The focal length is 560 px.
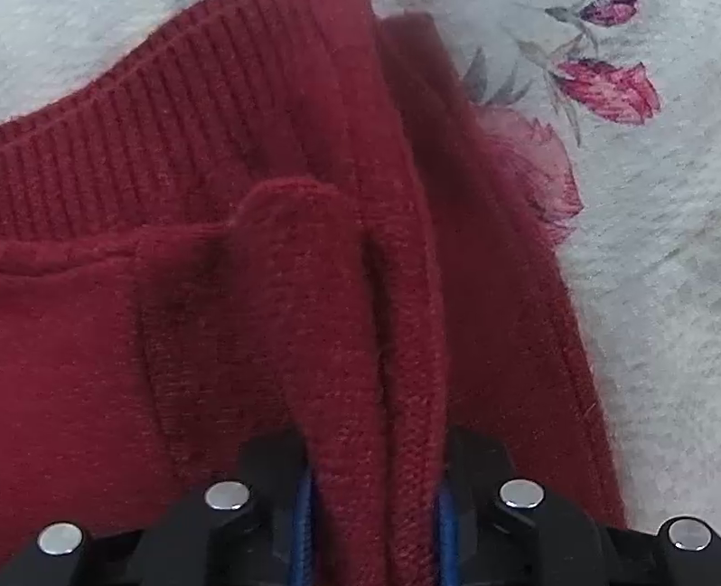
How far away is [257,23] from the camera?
13.5cm

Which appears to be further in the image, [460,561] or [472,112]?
[472,112]

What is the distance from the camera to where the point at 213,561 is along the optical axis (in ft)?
0.219

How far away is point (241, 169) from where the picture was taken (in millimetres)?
134

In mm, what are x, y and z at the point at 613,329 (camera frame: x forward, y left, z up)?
(154, -76, -12)

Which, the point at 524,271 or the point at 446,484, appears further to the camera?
the point at 524,271

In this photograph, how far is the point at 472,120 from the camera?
0.499 ft

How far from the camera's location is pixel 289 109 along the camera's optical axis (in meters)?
0.131

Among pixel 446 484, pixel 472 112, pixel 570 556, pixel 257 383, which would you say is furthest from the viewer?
pixel 472 112

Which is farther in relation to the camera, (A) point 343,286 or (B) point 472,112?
(B) point 472,112

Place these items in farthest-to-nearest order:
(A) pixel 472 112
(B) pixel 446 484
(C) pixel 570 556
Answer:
(A) pixel 472 112, (B) pixel 446 484, (C) pixel 570 556

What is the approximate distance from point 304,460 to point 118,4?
168 millimetres

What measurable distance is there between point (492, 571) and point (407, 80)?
0.412 feet

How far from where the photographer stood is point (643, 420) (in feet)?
0.506

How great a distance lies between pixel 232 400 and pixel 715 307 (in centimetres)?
14.6

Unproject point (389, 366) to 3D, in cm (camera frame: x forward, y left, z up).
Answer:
(9.7, -0.5, -1.3)

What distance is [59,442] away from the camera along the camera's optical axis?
0.130 m

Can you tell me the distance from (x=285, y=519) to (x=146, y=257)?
79 millimetres

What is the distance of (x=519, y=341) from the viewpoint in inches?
5.57

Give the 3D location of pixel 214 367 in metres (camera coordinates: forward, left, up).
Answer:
(0.127, 0.034, -0.018)

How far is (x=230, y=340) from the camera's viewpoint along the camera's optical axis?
0.417ft

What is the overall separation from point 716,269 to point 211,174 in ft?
0.505

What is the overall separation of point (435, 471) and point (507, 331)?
6.2cm
